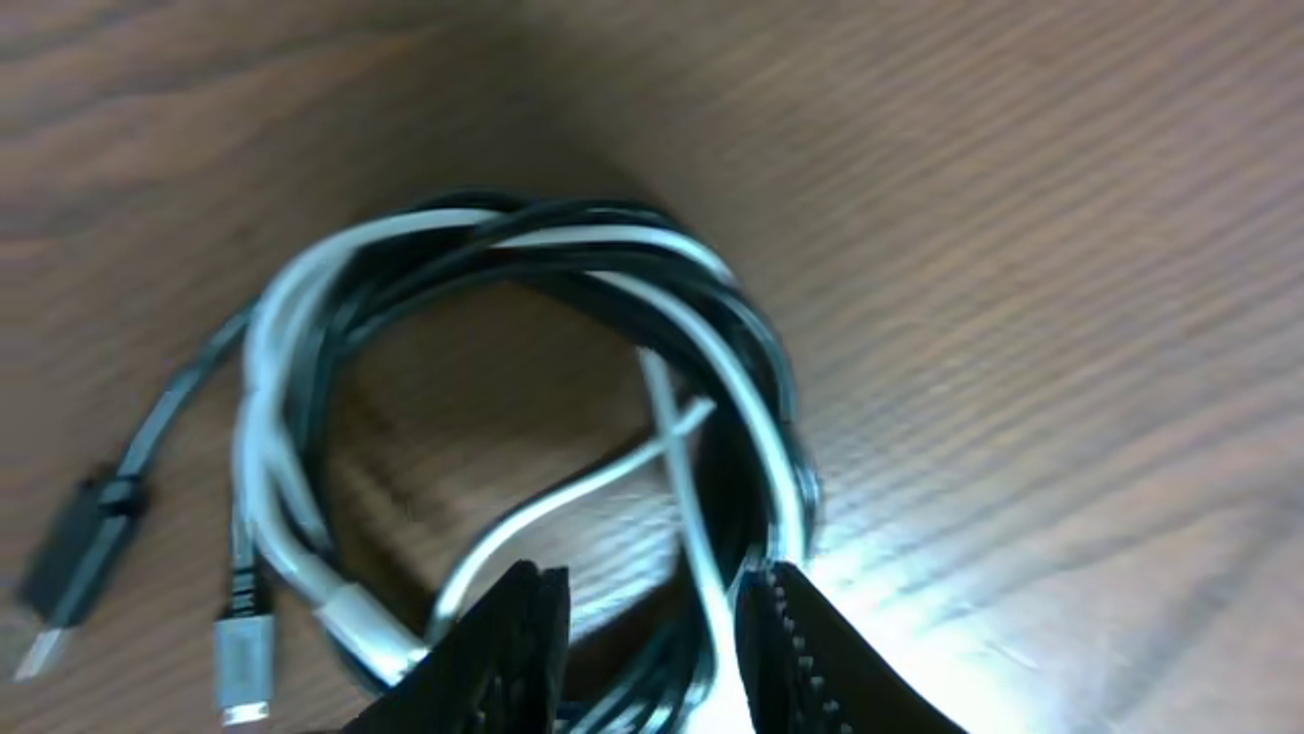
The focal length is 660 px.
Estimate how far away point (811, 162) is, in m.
0.143
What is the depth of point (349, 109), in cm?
13.9
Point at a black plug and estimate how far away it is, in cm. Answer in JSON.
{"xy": [74, 559], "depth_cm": 13.7}
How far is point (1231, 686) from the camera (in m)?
0.154
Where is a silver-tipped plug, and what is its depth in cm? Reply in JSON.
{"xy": [241, 667], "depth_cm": 14.1}
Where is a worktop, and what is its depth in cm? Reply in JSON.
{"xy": [1060, 225], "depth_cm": 14.6}
